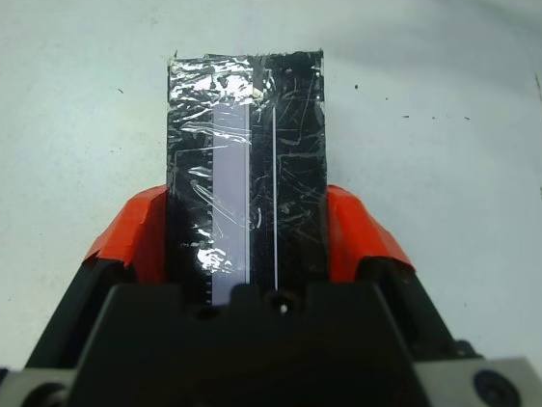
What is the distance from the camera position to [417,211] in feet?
0.556

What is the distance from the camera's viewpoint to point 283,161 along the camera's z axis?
11.6cm

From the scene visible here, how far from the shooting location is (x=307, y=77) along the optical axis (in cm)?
12.2

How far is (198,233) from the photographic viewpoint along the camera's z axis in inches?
4.32

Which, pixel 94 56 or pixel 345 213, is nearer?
pixel 345 213

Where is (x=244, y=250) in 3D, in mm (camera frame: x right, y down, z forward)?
(-10, 18, 109)

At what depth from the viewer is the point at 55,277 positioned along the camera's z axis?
13.1 cm

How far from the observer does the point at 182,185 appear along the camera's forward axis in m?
0.113

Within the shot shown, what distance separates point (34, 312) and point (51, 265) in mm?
23

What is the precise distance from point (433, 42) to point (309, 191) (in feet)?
0.544

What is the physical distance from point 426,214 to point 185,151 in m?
0.135

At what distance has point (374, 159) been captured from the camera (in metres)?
0.175

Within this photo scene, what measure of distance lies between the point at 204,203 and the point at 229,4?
15.2 centimetres

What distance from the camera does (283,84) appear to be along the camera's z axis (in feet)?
0.397

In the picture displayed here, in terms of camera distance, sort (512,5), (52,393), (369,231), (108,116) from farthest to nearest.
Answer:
(512,5), (108,116), (369,231), (52,393)

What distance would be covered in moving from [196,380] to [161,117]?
0.151m

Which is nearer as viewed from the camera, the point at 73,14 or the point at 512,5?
the point at 73,14

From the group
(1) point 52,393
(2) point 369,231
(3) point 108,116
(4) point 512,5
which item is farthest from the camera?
(4) point 512,5

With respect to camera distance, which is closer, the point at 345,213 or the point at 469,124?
the point at 345,213

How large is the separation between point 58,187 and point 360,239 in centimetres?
14.9

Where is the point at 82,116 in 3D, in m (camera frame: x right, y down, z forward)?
(-0.105, -0.049, 0.156)

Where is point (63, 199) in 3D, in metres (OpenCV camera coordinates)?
(-0.108, -0.002, 0.142)

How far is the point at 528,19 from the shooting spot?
22.9 cm
